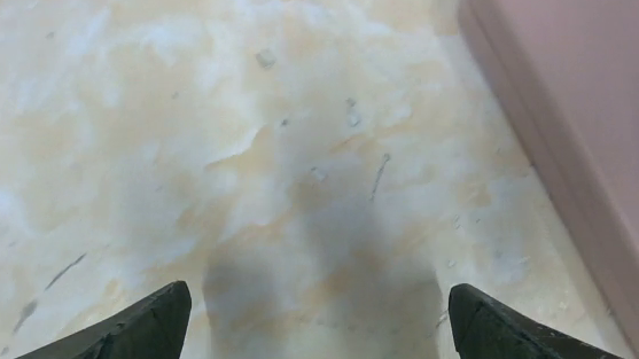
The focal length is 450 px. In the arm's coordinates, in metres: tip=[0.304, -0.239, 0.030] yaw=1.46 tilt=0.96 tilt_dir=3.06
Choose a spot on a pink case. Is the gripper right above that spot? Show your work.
Pink case: pixel (571, 39)
Spot straight below the gripper: (321, 294)
Error right in the picture ~ 0.076 m
Error up in the picture ~ 0.077 m
Picture right, in the arm's axes = (cos(yaw), sin(yaw)) = (cos(1.46), sin(1.46)) = (0.111, 0.994)
Picture up, in the arm's axes = (-sin(yaw), cos(yaw)) = (-0.994, 0.111)
Move = error right * picture right + error up * picture up = 0.076 * (0.111, 0.994) + 0.077 * (-0.994, 0.111) = (-0.068, 0.084) m
New position = tip + move = (0.304, -0.239) + (-0.068, 0.084) = (0.236, -0.155) m
Length of the move = sqrt((-0.068)**2 + 0.084**2) = 0.108 m
Lined up (within 0.02 m)? 0.108 >= 0.02, so no
